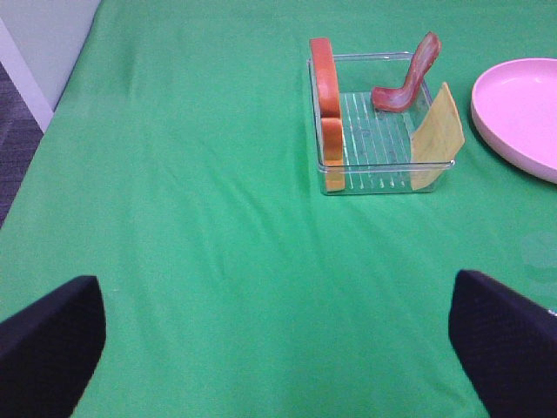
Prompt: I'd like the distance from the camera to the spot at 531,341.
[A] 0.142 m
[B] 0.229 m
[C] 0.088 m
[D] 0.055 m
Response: [C] 0.088 m

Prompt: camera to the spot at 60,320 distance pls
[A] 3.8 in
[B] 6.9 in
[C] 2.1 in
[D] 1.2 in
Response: [A] 3.8 in

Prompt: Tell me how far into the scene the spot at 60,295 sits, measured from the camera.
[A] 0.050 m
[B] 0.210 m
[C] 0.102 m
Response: [C] 0.102 m

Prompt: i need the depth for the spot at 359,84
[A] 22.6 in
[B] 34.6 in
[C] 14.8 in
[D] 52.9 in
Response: [A] 22.6 in

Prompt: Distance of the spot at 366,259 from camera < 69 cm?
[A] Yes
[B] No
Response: [A] Yes

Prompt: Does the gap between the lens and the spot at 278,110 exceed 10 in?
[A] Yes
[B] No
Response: [A] Yes

